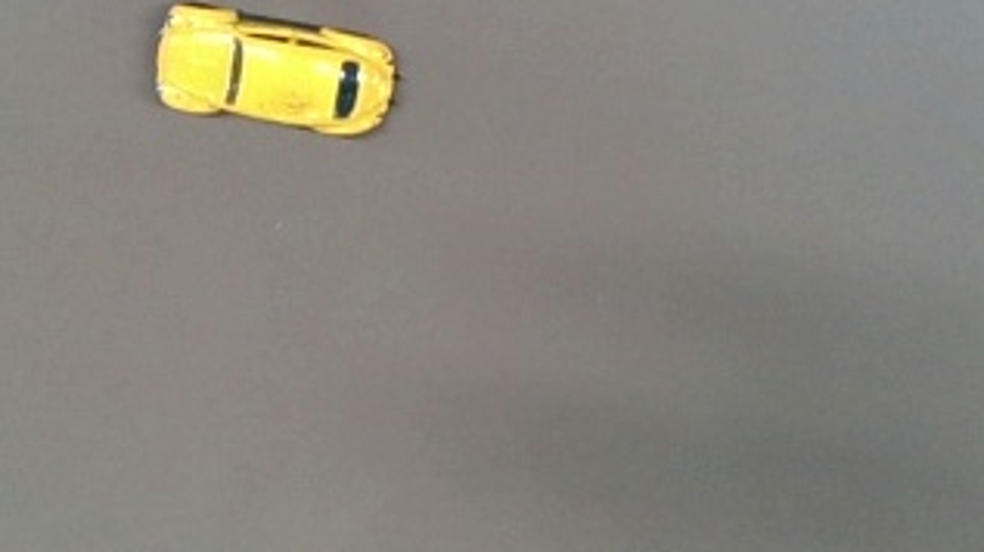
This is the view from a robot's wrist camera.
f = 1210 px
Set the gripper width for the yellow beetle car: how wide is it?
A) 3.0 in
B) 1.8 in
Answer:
B)
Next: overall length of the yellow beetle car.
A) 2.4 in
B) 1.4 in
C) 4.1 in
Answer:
C)
